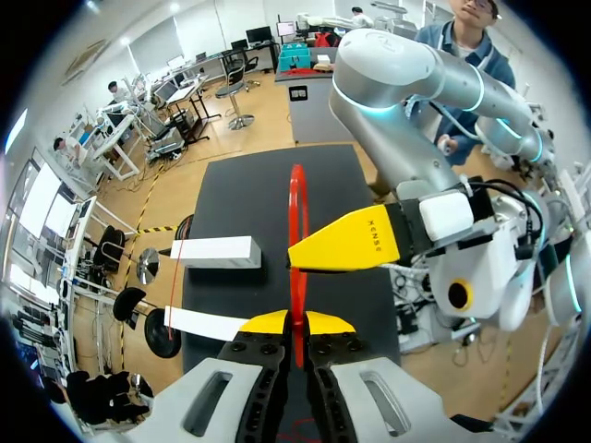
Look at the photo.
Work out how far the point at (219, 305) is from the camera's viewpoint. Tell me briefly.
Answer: About 21.6 inches.
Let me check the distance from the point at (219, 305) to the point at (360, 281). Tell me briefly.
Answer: Just about 17.5 inches.
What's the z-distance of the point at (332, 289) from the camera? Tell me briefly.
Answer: Close to 21.6 inches.
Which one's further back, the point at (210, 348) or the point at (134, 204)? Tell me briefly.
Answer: The point at (134, 204) is the more distant one.
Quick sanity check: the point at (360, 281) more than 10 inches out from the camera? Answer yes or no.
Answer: yes
